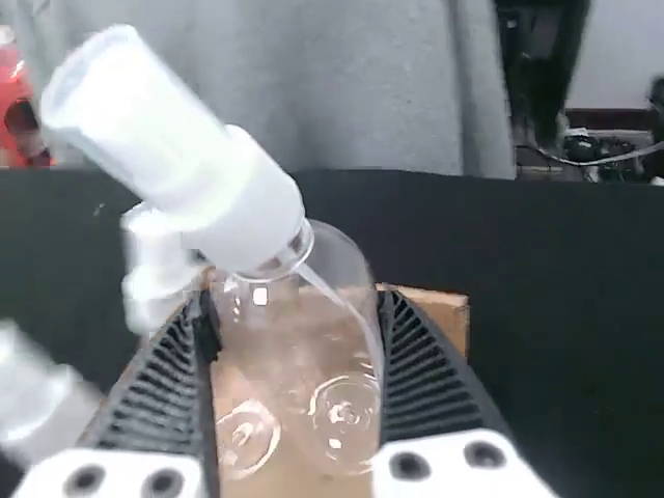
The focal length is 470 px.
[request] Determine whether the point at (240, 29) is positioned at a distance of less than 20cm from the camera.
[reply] no
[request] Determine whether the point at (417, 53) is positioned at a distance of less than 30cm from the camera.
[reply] no
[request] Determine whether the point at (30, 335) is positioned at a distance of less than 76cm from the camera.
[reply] yes
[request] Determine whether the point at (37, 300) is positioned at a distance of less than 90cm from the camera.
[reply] yes
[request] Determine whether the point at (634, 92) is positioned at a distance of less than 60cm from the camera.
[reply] no
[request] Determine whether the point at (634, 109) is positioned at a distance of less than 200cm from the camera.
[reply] yes
